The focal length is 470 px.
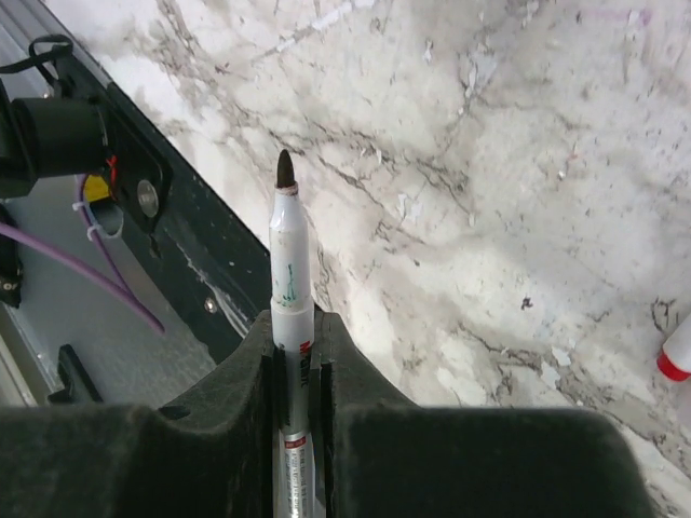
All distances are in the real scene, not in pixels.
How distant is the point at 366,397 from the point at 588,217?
0.441 ft

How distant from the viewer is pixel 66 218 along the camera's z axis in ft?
1.65

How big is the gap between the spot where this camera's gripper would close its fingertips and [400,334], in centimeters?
10.9

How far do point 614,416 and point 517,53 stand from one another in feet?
0.48

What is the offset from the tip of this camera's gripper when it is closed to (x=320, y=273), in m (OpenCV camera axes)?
(-0.001, -0.011, 0.125)

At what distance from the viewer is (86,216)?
1.502ft

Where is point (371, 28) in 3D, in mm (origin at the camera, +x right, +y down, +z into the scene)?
(12, -105, 213)

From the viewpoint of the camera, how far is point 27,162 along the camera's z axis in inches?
12.88

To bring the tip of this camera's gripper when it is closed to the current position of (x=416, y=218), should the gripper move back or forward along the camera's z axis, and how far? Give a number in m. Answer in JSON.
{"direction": "forward", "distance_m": 0.074}

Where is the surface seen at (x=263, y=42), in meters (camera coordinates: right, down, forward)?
(-0.045, -0.120, 0.257)

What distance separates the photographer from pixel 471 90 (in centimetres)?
19.2

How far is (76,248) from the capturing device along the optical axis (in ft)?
1.66

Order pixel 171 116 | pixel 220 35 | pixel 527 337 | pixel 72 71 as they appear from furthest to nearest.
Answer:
pixel 72 71, pixel 171 116, pixel 220 35, pixel 527 337

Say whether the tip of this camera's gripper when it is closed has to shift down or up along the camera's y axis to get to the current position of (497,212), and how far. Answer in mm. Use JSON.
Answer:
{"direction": "up", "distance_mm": 39}

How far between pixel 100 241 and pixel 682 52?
1.534 ft

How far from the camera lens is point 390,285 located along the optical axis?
0.24 meters

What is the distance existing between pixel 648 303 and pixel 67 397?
0.72 m

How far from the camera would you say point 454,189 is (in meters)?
0.21

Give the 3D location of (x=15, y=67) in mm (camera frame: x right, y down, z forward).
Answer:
(-284, -165, 386)

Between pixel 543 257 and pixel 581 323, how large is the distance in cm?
2.9

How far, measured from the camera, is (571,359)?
0.633ft

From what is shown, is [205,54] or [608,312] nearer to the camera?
[608,312]

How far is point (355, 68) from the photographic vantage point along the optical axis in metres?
0.22

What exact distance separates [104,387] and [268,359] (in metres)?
0.56

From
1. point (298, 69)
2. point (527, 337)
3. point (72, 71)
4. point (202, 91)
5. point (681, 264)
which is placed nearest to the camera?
point (681, 264)

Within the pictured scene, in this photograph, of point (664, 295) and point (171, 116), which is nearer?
point (664, 295)

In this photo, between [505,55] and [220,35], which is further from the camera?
[220,35]
